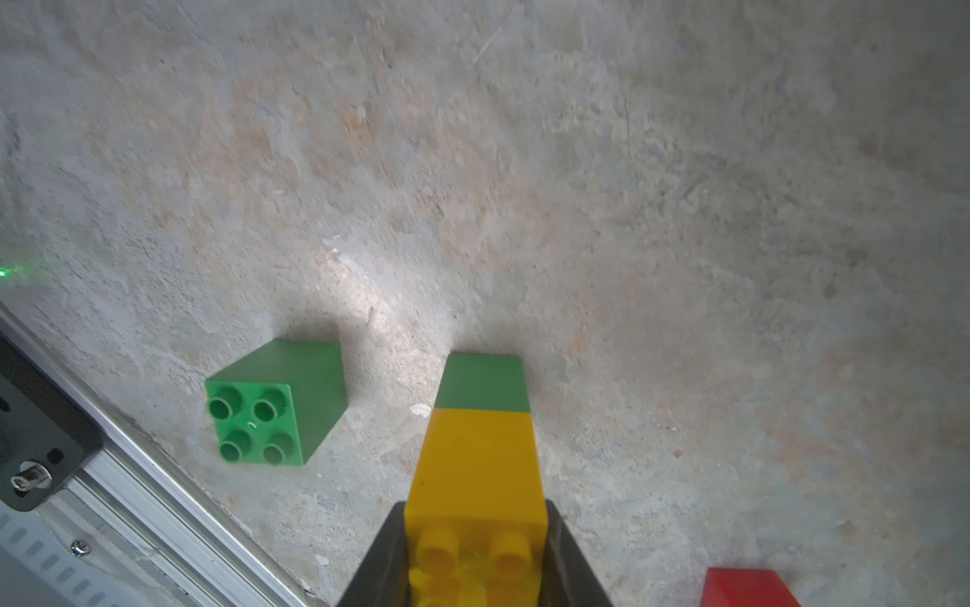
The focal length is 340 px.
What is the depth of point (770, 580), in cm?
16.0
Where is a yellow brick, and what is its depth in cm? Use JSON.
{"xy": [476, 523], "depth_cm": 7.5}
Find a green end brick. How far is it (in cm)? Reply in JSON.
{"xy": [278, 395], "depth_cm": 11.4}
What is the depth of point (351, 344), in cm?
14.4
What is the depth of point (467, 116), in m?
0.116
